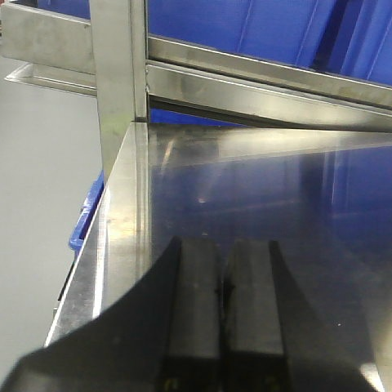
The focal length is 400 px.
Looking at the spot at pixel (270, 363) and the spot at pixel (286, 131), the camera sits closer to the spot at pixel (270, 363).
The spot at pixel (266, 140) sits 51.0 centimeters from the camera.
The estimated depth of the spot at pixel (208, 354) from the camera is 6.9 centimeters.
Of the spot at pixel (10, 189) and the spot at pixel (289, 66), the camera is closer to the spot at pixel (289, 66).
The z-distance from the camera to the spot at pixel (120, 110) is 52.8 centimeters.
